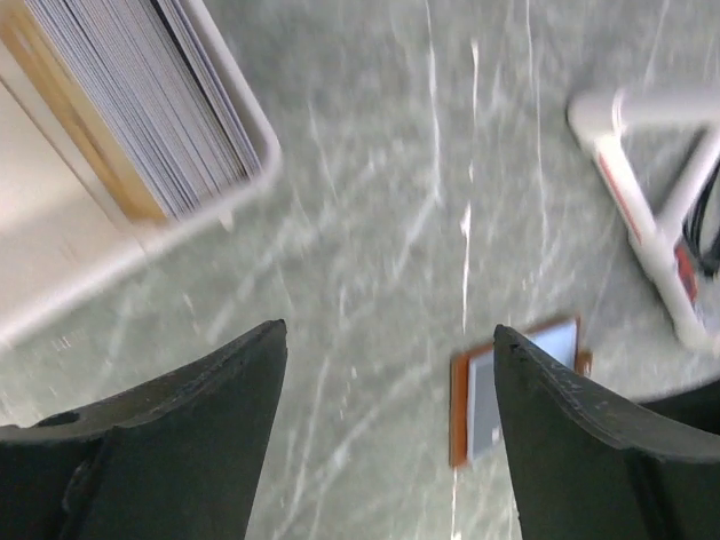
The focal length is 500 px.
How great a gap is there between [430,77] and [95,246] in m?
0.220

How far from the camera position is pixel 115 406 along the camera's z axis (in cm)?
8.8

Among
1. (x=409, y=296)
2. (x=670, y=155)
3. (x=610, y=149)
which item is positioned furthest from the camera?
(x=670, y=155)

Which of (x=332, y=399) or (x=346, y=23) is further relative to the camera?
(x=332, y=399)

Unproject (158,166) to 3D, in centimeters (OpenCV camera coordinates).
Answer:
(-7.6, -3.9, 19.6)

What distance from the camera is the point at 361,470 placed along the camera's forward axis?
0.358 m

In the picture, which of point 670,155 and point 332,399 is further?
point 670,155

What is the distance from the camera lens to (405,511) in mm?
392

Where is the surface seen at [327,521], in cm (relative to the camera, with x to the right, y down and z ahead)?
(-2.2, 17.8, 35.1)

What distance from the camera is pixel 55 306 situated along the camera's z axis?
19.6 centimetres

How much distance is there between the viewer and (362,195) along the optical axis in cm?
31.3

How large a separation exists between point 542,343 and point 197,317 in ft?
0.976

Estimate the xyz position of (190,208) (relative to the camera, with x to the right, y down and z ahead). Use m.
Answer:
(-0.067, -0.024, 0.204)

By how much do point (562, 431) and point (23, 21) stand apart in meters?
0.208

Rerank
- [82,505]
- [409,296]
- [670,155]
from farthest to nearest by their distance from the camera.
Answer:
[670,155] > [409,296] > [82,505]

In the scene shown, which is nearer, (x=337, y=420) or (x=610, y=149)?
(x=337, y=420)

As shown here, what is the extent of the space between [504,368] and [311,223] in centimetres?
19.0

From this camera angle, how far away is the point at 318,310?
1.030 ft

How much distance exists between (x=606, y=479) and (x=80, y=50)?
7.96 inches

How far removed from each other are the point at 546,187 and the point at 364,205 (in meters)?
0.181

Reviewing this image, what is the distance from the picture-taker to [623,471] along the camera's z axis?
0.058 meters

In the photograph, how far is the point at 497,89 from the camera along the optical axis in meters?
0.355

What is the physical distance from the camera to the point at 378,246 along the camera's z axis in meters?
0.327
